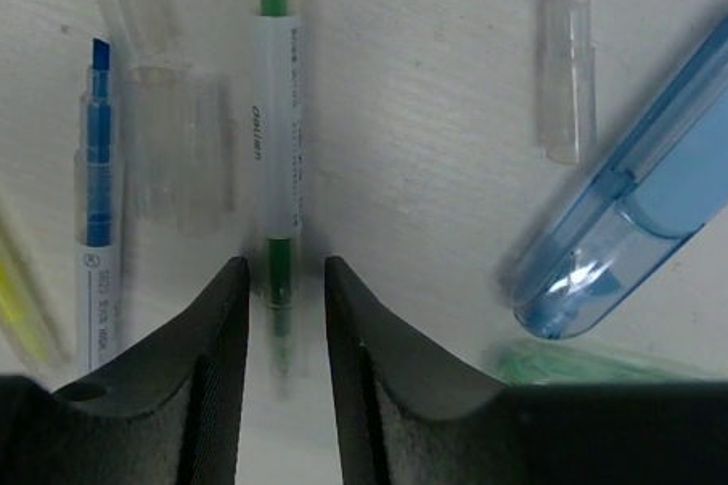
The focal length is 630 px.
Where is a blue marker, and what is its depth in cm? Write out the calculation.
Location: (717, 126)
Edges: (625, 137), (715, 212)
Span in pixels = sqrt((715 - 625)^2 + (212 - 137)^2) = 117 px
Real span ≈ 2.4 cm
Distance = focal length * real span / span in pixels = 630 * 2.4 / 117 = 12.9 cm
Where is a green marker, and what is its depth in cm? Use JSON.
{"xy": [277, 34], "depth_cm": 11.9}
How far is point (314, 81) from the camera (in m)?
0.13
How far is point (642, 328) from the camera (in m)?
0.16
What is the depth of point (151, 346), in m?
0.09
